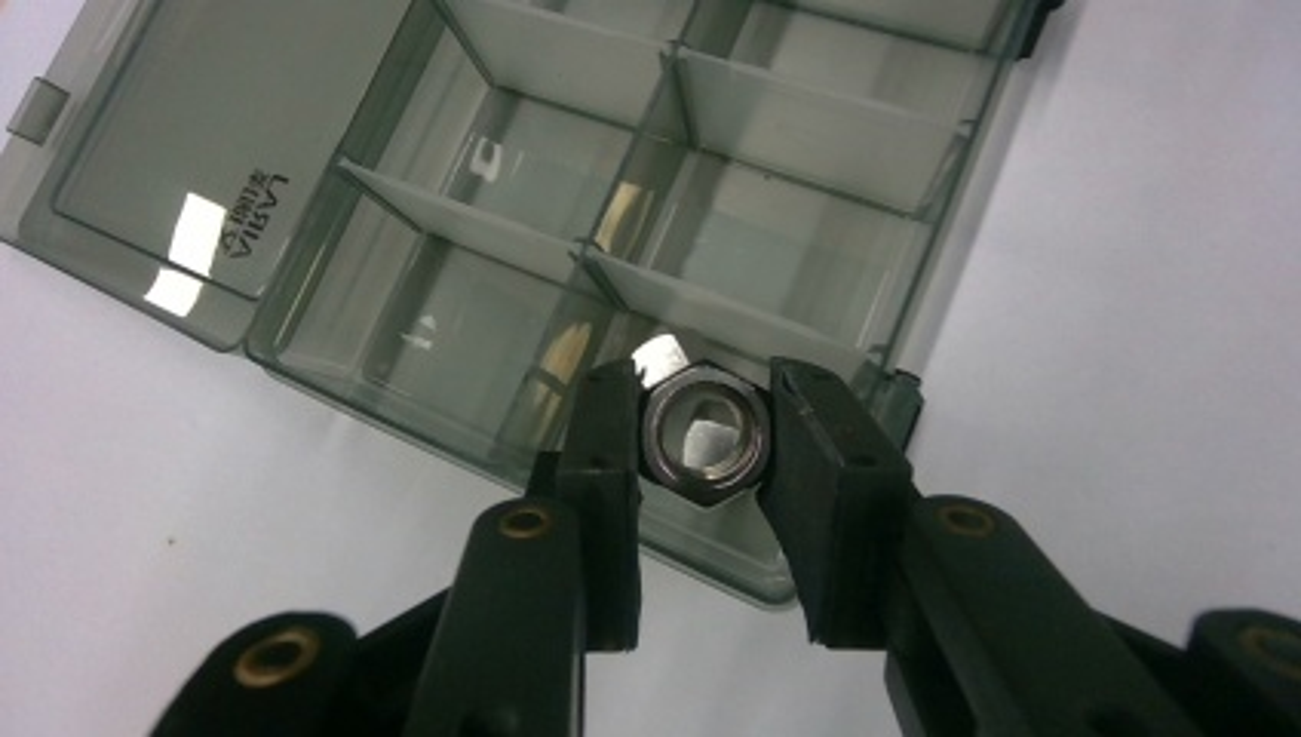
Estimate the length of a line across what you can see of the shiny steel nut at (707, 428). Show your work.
Physical size ≈ 1.8 cm
Edge pixels: (677, 490), (732, 380)
Apparent size = √((732 − 677)² + (490 − 380)²) = 123 px
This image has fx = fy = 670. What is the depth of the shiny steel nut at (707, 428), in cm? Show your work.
Distance = focal length × physical size / apparent size = 670 × 1.8 / 123 = 9.8 cm
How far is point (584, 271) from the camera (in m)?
0.142
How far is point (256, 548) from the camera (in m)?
0.184
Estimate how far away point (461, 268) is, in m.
0.186
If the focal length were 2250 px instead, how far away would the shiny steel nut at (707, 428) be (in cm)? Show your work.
Distance = focal length × physical size / apparent size = 2250 × 1.8 / 123 = 32.9 cm
